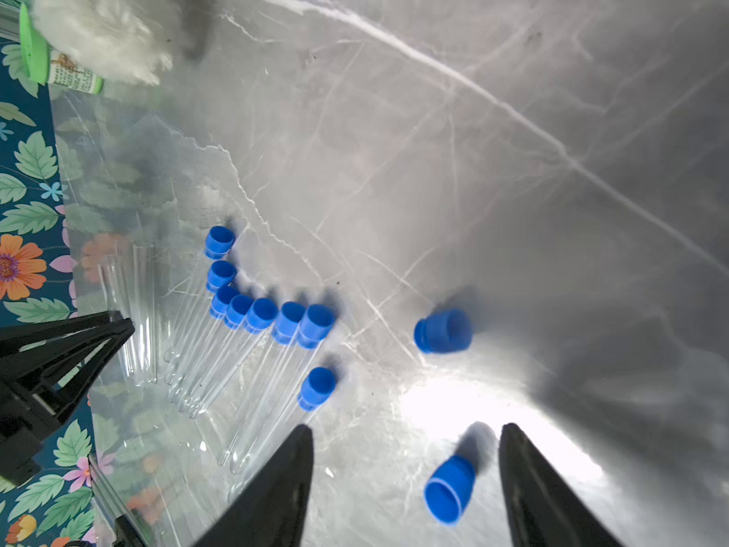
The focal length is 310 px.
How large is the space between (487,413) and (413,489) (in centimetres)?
5.6

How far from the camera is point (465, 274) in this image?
114 millimetres

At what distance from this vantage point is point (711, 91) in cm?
6.6

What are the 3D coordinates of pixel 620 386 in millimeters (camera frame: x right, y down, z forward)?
(77, 32, 85)

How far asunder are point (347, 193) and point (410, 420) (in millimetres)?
103

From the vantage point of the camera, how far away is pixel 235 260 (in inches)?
8.92

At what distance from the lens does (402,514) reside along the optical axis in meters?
0.15

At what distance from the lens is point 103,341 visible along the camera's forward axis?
11.12 inches

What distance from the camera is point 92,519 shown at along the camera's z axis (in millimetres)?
681

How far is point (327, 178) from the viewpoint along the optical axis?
159 mm

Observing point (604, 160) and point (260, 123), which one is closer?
point (604, 160)

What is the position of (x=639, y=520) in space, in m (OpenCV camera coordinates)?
(0.082, 0.069, 0.085)

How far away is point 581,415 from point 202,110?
0.28 meters

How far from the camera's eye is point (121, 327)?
293mm

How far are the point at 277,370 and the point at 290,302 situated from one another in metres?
0.05

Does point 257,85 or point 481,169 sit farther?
point 257,85

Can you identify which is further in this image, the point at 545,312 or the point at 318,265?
the point at 318,265

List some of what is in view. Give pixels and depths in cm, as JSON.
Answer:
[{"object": "loose stopper", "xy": [449, 487], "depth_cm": 10.6}, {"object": "stoppers", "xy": [262, 314], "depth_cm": 19.0}, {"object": "capped tubes", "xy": [227, 364], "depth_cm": 25.0}]
